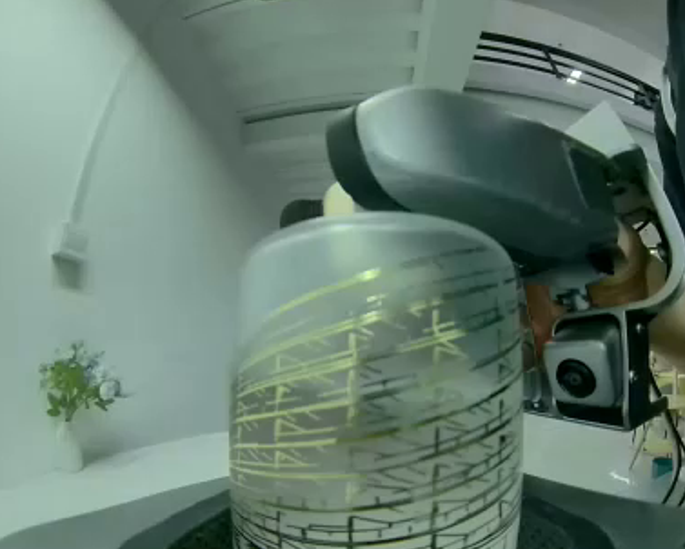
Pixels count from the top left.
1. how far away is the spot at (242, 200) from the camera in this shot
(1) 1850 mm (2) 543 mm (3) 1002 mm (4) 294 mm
1
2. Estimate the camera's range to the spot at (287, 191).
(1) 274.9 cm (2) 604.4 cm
1
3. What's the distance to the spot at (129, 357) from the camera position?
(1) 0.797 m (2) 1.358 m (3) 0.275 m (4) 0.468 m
1
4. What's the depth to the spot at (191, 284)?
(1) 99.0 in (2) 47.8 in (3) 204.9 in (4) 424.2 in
2
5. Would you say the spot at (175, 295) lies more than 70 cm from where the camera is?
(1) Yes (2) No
1
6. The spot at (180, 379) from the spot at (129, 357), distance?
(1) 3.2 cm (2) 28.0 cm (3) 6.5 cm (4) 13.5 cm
2
